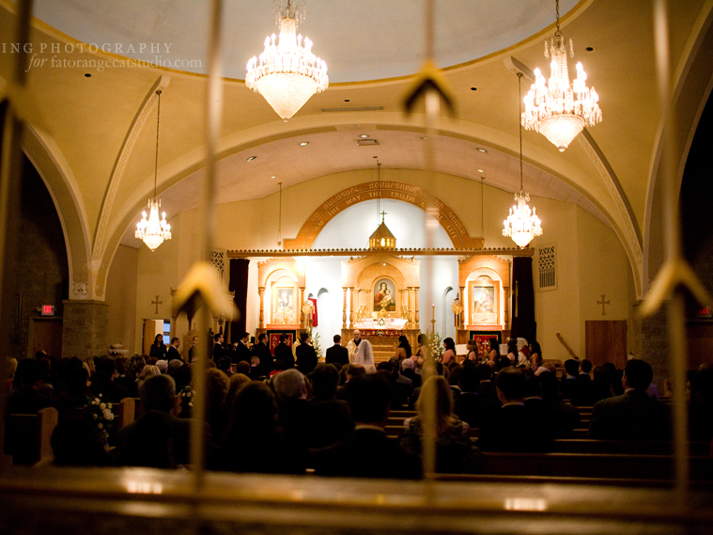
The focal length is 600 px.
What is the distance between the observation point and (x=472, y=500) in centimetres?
80

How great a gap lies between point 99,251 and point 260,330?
6.01m

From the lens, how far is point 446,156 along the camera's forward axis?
15.7m

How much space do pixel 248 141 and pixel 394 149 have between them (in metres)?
4.31

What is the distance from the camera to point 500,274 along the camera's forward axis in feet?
55.8

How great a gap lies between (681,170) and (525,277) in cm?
606

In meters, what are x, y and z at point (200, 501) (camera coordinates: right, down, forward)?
(-0.21, 0.31, 0.79)

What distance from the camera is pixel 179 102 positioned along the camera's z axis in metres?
11.9

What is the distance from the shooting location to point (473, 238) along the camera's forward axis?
1720 cm

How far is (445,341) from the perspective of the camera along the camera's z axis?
9.88m

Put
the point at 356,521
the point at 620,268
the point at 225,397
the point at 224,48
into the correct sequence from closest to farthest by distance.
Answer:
the point at 356,521 → the point at 225,397 → the point at 224,48 → the point at 620,268

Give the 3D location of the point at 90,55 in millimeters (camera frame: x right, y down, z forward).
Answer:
(-4575, -3654, 10132)

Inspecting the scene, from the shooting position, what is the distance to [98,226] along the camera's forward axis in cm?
1310

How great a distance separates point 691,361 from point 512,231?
4.67m

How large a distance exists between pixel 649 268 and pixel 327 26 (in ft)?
25.1

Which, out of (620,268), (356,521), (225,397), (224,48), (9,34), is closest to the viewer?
(356,521)

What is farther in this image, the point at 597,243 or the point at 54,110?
the point at 597,243

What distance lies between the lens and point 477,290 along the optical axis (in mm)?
17169

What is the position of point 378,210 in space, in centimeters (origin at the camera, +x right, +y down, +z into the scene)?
(67, -179, 1862)

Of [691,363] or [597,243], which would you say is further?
[597,243]

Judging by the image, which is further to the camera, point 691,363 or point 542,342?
point 542,342

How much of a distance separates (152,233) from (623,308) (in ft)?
35.8

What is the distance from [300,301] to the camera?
1817 centimetres
